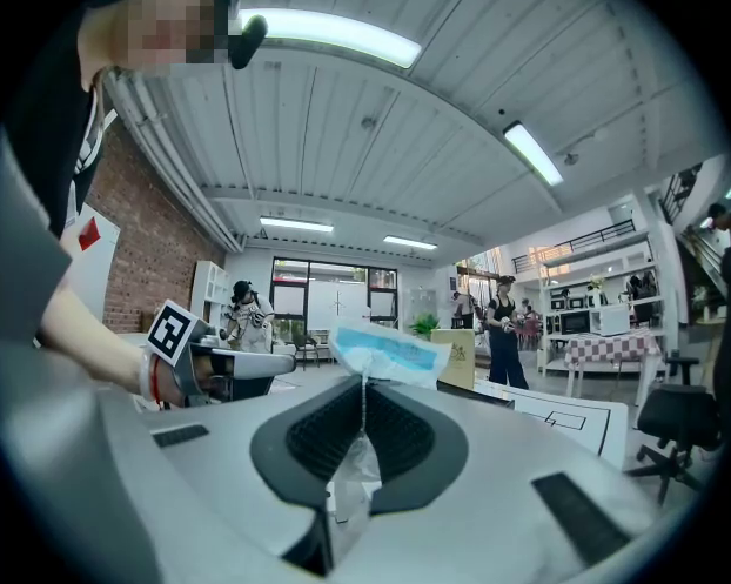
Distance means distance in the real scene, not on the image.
The distance separating point (447, 234) and point (468, 322) is roughly two hundred eighty-seven centimetres.
Between point (468, 322) and point (447, 234), the one more in the foreground is point (447, 234).
Of point (384, 142) and point (408, 286), the one farther from the camera is point (408, 286).
